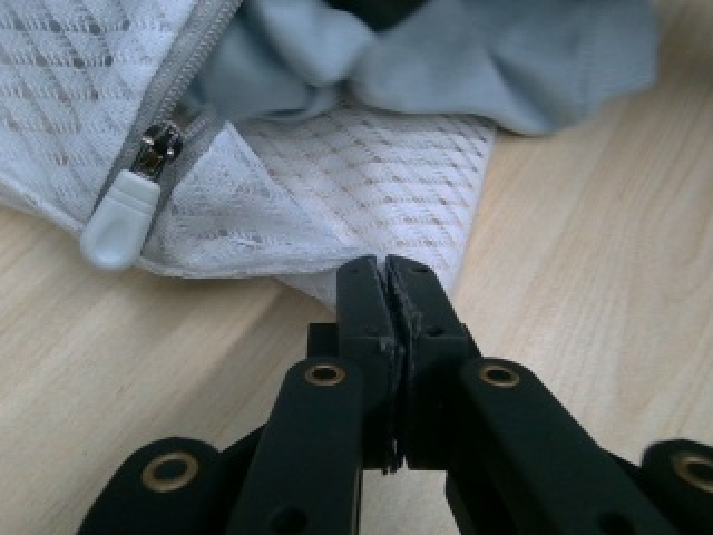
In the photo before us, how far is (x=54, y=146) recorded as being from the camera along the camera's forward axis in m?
0.083

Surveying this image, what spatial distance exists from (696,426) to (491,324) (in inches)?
2.36

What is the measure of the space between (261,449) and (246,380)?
5.7cm

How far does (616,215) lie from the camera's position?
0.149 metres

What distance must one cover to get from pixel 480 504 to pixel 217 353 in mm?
68

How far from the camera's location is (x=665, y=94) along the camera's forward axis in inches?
6.88

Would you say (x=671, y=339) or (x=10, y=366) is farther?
(x=671, y=339)

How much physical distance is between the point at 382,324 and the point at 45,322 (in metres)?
0.079

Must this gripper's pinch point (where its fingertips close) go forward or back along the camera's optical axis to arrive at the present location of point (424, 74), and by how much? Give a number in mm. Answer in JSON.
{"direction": "forward", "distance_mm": 22}

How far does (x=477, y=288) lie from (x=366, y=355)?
65mm

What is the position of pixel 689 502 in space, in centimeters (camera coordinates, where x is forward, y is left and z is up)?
(5.2, -3.5, -2.5)

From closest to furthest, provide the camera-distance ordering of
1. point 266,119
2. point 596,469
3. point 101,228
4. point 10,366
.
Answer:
1. point 596,469
2. point 101,228
3. point 10,366
4. point 266,119

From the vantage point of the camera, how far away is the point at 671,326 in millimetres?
138

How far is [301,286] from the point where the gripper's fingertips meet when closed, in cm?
1.9

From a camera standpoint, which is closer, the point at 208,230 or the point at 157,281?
the point at 208,230

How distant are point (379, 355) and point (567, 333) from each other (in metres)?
0.078

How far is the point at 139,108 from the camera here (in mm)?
79

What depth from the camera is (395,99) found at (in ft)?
0.442

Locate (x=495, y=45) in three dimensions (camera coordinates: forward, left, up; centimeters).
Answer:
(14.0, -4.0, 6.4)

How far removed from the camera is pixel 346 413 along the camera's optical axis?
60 millimetres

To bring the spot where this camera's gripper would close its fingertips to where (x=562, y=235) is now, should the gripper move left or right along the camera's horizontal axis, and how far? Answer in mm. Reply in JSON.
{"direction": "right", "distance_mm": 54}

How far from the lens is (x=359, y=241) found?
0.108 metres

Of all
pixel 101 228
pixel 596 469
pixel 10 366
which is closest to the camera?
pixel 596 469

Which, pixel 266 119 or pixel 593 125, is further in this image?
pixel 593 125

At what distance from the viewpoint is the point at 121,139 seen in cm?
7.8

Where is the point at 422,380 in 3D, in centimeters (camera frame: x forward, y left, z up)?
(7.4, -1.0, -1.7)

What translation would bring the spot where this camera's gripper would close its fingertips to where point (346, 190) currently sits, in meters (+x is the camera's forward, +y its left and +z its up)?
(0.002, 0.008, 0.026)
